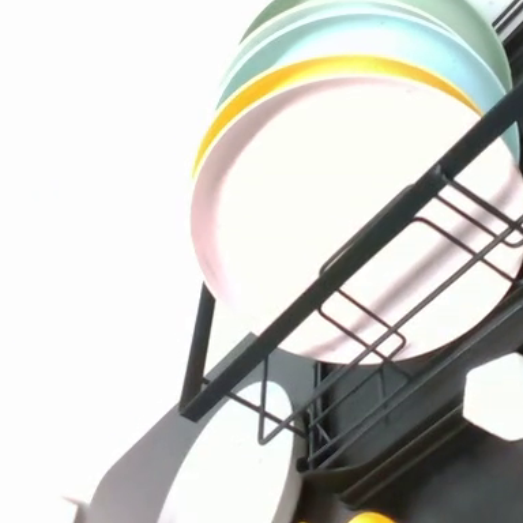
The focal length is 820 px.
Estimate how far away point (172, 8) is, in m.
0.644
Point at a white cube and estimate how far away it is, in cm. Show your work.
Position in the image: (514, 397)
Edges: (512, 353), (512, 440)
Apparent size = 440 − 353 = 87 px
Actual size ≈ 4.6 cm
Depth = focal length × actual size / apparent size = 820 × 4.6 / 87 = 43.4 cm
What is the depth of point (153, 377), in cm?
86.8
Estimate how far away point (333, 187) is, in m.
0.464
